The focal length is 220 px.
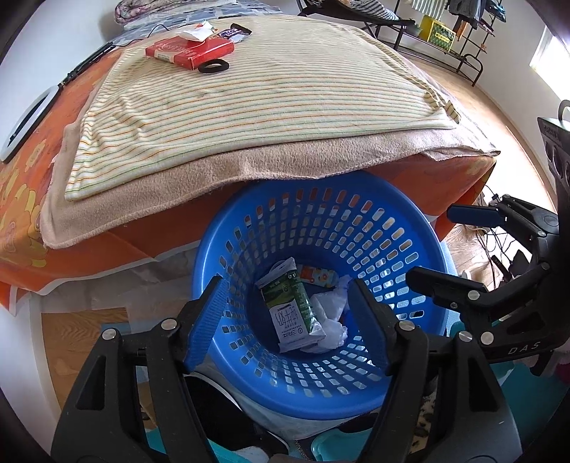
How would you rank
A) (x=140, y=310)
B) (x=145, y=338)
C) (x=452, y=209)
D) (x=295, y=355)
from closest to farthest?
(x=145, y=338)
(x=452, y=209)
(x=295, y=355)
(x=140, y=310)

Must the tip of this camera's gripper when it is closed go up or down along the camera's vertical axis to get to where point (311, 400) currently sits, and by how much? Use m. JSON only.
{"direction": "down", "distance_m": 0.116}

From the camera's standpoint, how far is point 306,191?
0.258 meters

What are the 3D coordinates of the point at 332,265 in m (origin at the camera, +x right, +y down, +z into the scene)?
(0.091, 0.079, 0.417)

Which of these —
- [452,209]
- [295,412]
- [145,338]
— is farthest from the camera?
[452,209]

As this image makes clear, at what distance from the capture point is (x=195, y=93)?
0.599 ft

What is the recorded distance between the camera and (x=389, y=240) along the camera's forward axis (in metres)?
0.267

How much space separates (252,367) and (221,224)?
5.48 inches

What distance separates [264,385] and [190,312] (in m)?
0.119

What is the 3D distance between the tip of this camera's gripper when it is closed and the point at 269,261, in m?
0.261

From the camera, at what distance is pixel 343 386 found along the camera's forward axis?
17.5 centimetres

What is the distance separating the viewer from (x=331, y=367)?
25.6 centimetres

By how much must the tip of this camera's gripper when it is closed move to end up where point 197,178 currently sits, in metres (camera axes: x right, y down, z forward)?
(-0.063, -0.068, 0.015)

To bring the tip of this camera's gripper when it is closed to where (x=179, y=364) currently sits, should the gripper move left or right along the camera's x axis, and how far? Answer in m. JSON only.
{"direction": "left", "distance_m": 0.036}

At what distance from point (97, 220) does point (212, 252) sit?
10.9 centimetres

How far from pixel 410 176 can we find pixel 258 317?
0.335 metres

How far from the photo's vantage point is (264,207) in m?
0.248

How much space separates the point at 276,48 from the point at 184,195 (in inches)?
10.94

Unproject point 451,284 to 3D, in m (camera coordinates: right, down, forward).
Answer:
(0.094, 0.034, 0.095)

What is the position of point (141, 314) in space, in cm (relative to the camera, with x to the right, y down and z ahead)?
(-30.1, 18.7, 35.7)

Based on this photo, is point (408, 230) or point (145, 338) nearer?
point (145, 338)

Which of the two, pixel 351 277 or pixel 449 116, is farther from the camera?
pixel 351 277

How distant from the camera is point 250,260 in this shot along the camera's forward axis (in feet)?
1.055

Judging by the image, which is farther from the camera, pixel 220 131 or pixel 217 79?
pixel 217 79

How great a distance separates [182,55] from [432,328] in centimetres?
43.0

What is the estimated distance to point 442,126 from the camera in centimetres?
21.5

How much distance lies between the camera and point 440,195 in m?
0.324
